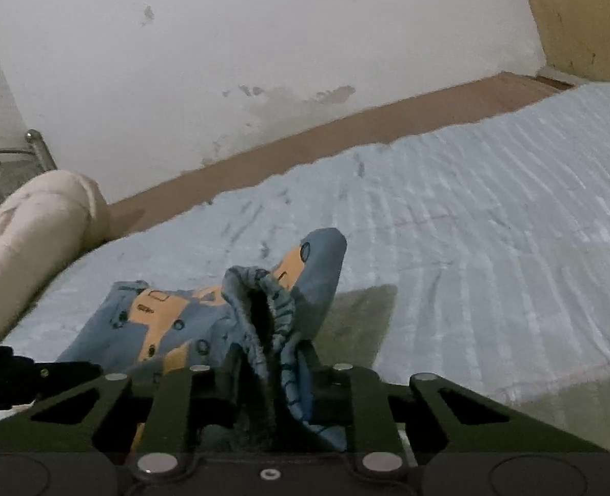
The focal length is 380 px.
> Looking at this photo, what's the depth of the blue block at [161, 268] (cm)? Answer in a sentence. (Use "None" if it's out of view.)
None
